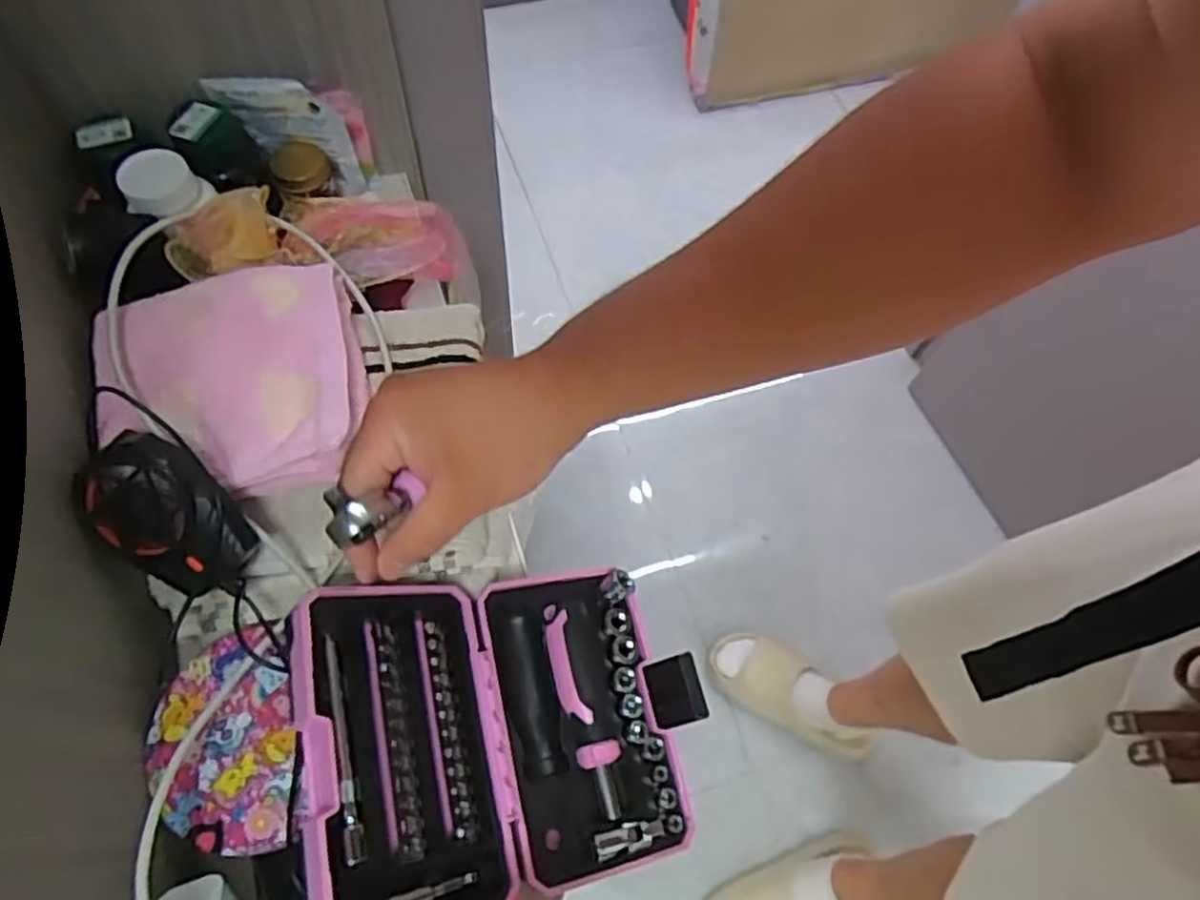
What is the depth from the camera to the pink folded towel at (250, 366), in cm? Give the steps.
Edges: (98, 396), (369, 396)
Actual span across the view ≈ 14.1 cm
Apparent span = 369 − 98 = 271 px
Focal length ≈ 730 px
Depth = focal length × actual span / apparent span = 730 × 14.1 / 271 = 38.0 cm
